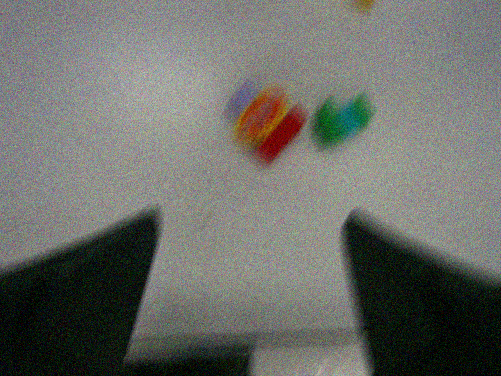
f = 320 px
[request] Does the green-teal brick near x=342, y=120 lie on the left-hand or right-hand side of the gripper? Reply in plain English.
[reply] Relative to the end effector, the green-teal brick near x=342, y=120 falls on the right.
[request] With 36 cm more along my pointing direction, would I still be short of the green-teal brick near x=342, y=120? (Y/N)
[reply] N
